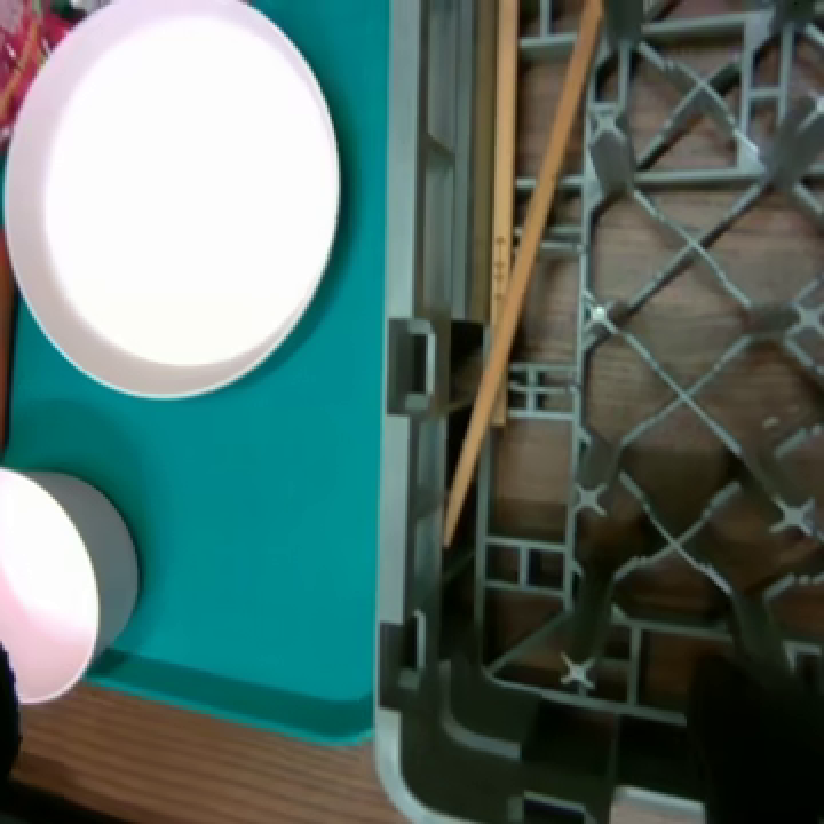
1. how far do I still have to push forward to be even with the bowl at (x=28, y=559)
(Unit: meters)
~0.271m
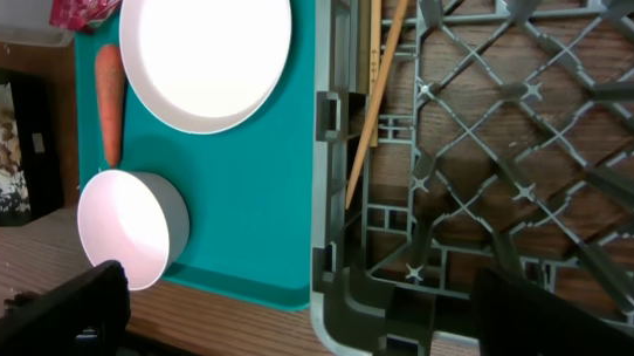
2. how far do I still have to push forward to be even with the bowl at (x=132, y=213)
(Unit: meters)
~0.272m
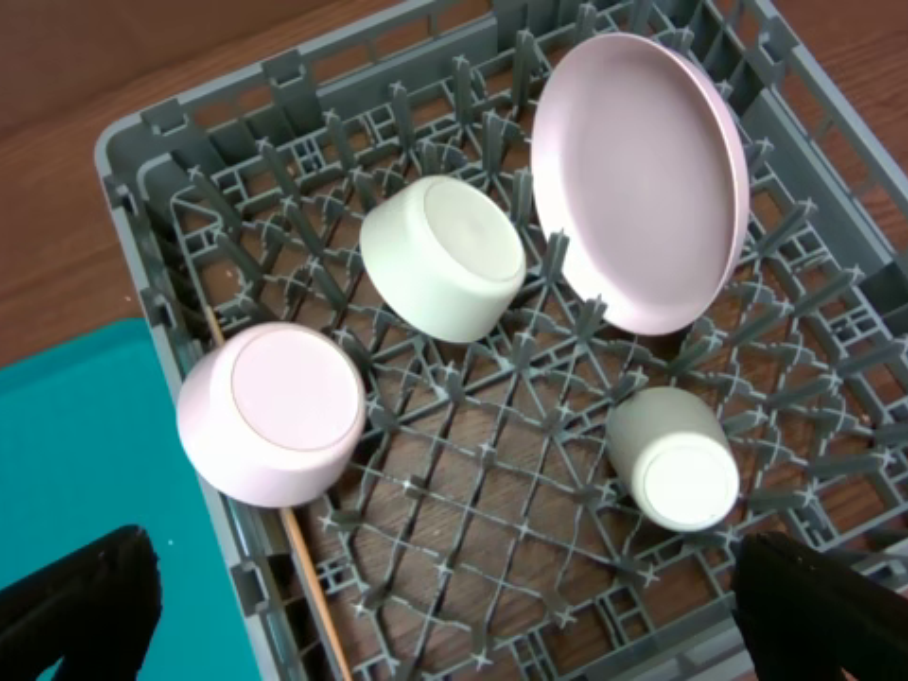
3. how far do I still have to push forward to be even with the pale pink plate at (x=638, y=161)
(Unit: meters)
~0.321m
